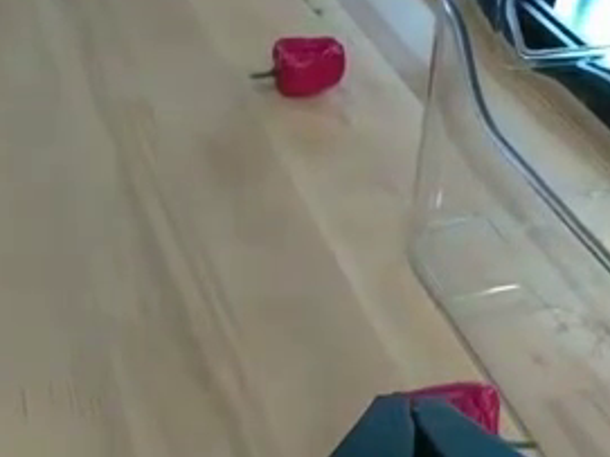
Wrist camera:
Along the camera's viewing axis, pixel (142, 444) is 0.218 m out.
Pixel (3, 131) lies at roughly 0.326 m from the camera.
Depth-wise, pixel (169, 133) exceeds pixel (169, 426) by 0.116 m.
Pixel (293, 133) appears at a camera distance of 0.351 m.
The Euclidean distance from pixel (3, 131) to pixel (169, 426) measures 0.169 m.
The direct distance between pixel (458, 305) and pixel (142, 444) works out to 0.128 m.
